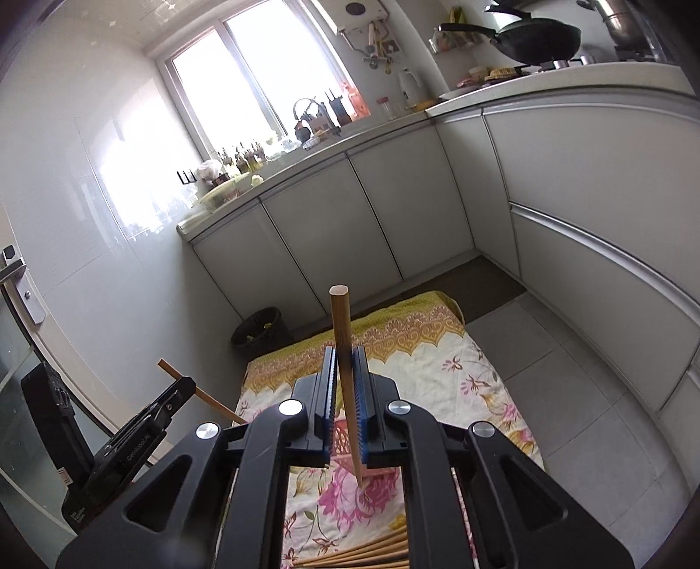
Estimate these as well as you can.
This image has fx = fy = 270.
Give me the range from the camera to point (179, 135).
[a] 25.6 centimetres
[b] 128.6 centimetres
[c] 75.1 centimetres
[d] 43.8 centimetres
b
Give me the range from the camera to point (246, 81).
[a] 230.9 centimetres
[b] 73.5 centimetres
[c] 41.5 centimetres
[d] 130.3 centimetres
d
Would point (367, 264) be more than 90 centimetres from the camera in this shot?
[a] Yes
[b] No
a
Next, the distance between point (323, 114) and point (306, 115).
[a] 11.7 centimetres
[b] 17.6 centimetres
a
